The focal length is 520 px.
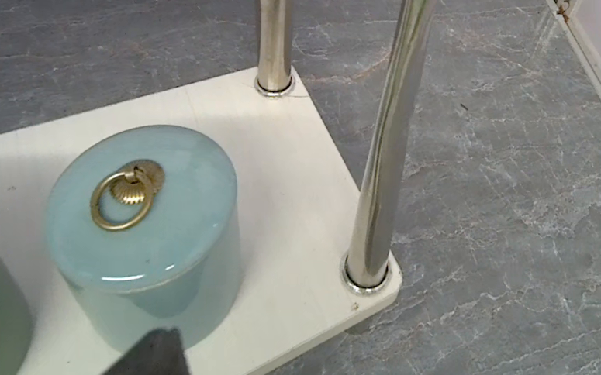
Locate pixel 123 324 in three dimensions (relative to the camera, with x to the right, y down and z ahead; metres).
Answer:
(-0.077, 0.055, 0.277)

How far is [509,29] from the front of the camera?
0.581 metres

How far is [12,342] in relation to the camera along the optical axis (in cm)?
30.2

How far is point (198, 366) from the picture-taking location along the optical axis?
0.314 m

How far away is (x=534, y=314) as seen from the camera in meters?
0.399

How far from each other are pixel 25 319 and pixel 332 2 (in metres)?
0.408

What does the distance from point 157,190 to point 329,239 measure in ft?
0.436

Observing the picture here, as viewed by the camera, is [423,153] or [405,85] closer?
[405,85]

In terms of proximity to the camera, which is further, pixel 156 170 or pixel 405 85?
pixel 156 170

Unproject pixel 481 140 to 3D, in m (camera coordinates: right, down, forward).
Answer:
(0.175, -0.041, 0.486)

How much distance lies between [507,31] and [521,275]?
0.298 meters

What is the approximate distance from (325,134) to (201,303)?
0.513 feet

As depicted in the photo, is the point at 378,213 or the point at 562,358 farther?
the point at 562,358

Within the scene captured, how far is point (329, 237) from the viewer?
0.353 metres

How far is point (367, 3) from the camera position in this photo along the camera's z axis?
589 mm

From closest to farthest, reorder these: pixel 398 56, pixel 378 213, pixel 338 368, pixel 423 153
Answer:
pixel 398 56, pixel 378 213, pixel 338 368, pixel 423 153

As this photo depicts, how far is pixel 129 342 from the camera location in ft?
0.978

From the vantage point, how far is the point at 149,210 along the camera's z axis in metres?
0.250

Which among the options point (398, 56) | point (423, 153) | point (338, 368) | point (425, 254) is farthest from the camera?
point (423, 153)

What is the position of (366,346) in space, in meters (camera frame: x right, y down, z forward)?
(0.049, 0.099, 0.386)

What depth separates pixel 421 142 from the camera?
0.481 m

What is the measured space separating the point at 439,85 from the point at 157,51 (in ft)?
0.928

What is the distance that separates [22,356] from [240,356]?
106mm
